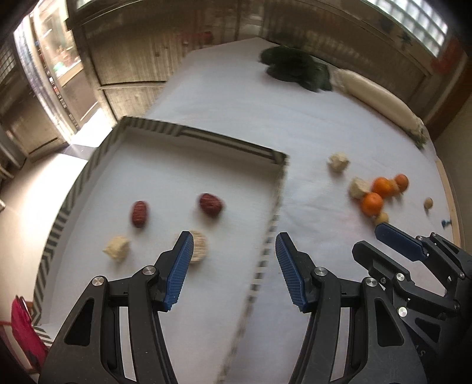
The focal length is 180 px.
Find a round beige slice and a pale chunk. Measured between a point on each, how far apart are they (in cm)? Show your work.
Round beige slice: pixel (198, 247), depth ≈ 15.2 cm
Pale chunk: pixel (116, 248), depth ≈ 13.6 cm
Gap across the image ≈ 7.7 cm
Depth gap = 15.2 - 13.6 = 1.6 cm
Total distance = √(gap across the image² + depth gap²) = √(7.7² + 1.6²) = 7.9 cm
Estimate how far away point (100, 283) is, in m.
0.061
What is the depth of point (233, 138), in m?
0.189
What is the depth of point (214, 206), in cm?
17.1
